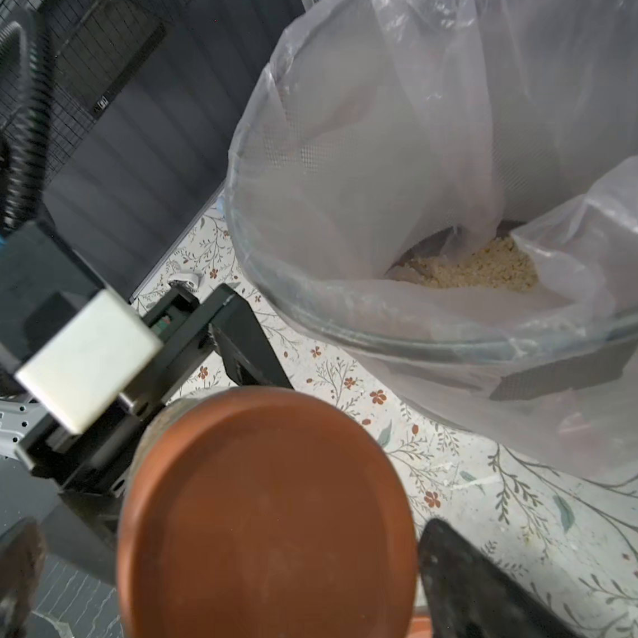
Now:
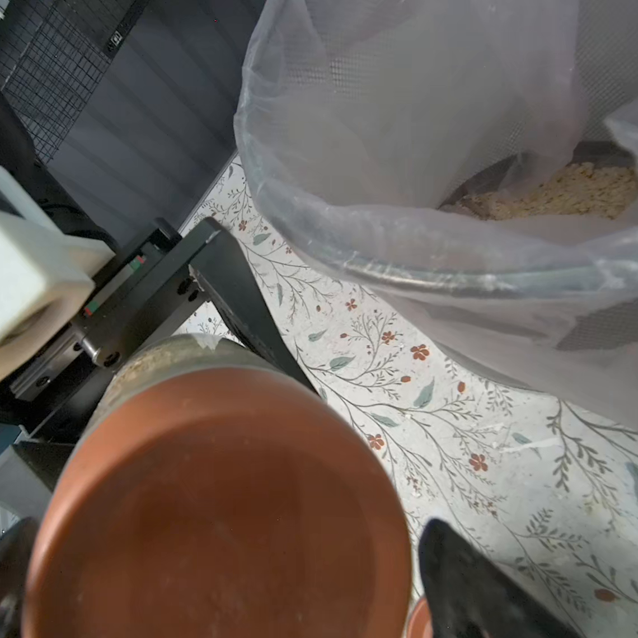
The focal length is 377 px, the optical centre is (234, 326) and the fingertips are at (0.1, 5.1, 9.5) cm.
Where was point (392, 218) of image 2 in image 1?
[360, 294]
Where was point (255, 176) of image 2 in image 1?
[242, 247]
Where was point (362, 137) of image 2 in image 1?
[328, 213]
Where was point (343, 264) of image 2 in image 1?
[321, 329]
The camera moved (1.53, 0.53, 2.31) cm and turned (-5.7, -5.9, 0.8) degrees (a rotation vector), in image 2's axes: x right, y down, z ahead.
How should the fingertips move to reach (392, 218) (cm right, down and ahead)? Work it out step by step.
In image 1: (360, 294)
Lens distortion: small, but non-square pixels can throw off triangulation
Depth ~ 13.1 cm
Right of the camera ~ 5.5 cm
Down from the camera ~ -3.5 cm
From the fingertips = (right, down, depth) - fingertips = (5.5, -3.5, 13.1) - (0.1, 5.1, 9.5) = (5.4, -8.6, 3.6) cm
Between the fingers? no
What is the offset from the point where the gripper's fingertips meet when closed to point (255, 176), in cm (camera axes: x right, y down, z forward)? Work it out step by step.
In image 1: (242, 247)
Lens distortion: small, but non-square pixels can throw off triangulation
Depth ~ 18.8 cm
Right of the camera ~ 1.1 cm
Down from the camera ~ -7.0 cm
From the fingertips = (right, down, depth) - fingertips = (1.1, -7.0, 18.8) - (0.1, 5.1, 9.5) = (1.0, -12.1, 9.3) cm
Between the fingers? no
